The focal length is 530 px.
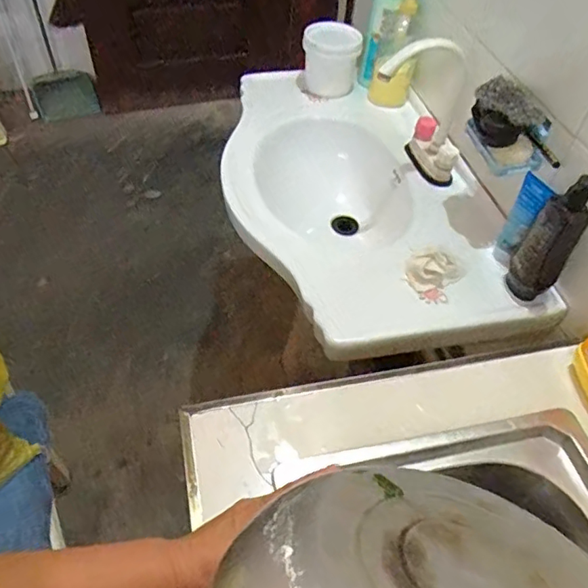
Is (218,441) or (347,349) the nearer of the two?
(218,441)

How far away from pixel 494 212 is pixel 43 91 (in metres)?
2.10

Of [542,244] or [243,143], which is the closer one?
[542,244]

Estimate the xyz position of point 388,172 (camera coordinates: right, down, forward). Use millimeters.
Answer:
(202, -260, 1141)

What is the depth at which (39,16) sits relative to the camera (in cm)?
218.7

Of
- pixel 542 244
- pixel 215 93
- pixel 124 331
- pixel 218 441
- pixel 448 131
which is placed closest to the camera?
pixel 218 441

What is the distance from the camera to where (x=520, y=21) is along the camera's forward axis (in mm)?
958

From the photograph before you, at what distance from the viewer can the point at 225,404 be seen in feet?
2.23

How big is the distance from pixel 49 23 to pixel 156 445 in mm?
1821

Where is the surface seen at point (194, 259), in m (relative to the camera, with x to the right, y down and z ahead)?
(-0.355, -0.121, 1.892)

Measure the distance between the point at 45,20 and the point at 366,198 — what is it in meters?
1.82

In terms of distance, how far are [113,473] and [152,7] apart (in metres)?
1.72

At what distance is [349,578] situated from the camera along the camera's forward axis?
0.27 m

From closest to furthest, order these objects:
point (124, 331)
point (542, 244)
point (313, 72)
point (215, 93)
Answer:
point (542, 244) → point (313, 72) → point (124, 331) → point (215, 93)

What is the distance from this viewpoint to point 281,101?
1145 millimetres

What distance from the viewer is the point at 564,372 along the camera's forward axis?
75.7 centimetres

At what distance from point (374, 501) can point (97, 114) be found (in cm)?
254.5

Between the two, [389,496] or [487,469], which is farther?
[487,469]

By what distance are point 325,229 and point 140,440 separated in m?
0.77

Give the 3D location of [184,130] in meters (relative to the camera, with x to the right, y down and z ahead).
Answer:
(-0.533, -0.797, 2.599)

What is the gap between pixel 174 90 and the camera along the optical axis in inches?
95.91

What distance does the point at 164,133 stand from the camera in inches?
97.60

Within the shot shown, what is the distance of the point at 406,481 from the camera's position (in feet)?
1.23
